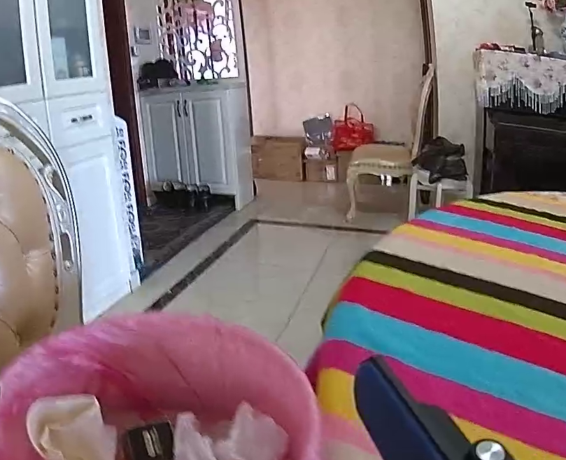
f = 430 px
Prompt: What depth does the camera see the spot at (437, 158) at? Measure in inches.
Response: 94.9 inches.

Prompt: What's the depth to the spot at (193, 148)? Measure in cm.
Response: 322.3 centimetres.

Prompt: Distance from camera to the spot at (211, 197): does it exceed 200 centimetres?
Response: Yes.

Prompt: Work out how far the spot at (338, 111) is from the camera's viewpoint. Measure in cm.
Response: 406.7 centimetres.

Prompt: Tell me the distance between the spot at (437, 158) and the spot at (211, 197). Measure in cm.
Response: 176.7 centimetres.

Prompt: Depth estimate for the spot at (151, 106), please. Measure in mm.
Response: 3197 millimetres.

